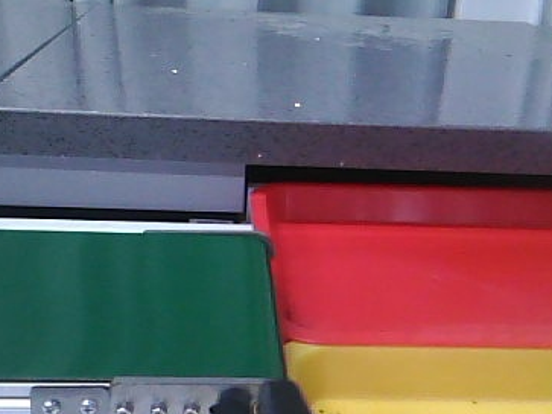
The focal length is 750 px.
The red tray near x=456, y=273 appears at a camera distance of 574 mm.
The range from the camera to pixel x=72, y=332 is 349 mm.
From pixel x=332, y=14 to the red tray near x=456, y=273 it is 720 mm.
